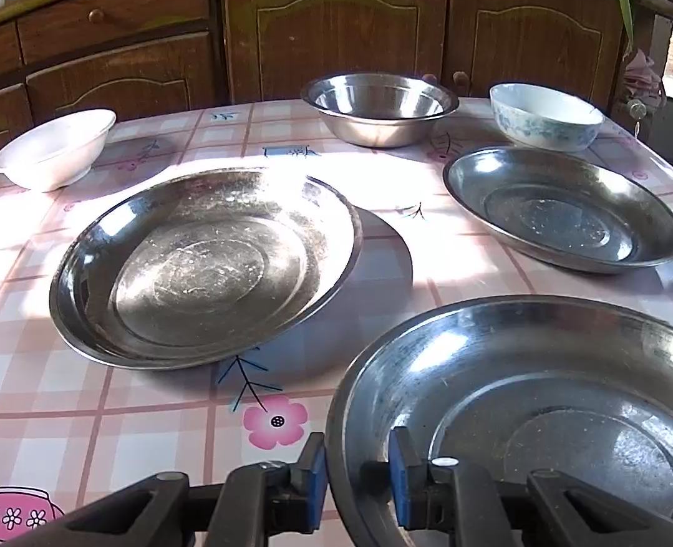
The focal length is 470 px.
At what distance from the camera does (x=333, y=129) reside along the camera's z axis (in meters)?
0.48

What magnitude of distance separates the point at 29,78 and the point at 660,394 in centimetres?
99.9

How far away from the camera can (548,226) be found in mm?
362

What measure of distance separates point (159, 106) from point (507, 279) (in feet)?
2.35

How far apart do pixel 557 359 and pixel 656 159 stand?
0.45 m

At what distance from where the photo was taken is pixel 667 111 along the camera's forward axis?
149.3 centimetres

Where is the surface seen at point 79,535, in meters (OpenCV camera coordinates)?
(-0.044, 0.042, 0.060)

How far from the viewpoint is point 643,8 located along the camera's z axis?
732 mm

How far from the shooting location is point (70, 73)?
0.70 metres

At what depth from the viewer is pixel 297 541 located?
17.1cm

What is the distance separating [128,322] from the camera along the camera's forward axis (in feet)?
0.93

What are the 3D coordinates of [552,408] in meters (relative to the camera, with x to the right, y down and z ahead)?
(0.097, 0.059, 0.187)

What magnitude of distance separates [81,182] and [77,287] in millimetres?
226

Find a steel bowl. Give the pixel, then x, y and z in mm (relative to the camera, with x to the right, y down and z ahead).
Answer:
[380,107], at (50, -200, 532)

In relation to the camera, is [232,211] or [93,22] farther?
[93,22]

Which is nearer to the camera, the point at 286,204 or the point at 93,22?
the point at 286,204

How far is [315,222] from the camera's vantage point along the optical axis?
0.34m

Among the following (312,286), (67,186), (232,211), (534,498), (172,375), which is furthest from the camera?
(67,186)

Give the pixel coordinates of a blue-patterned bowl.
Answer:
[545, 114]

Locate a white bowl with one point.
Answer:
[52,148]
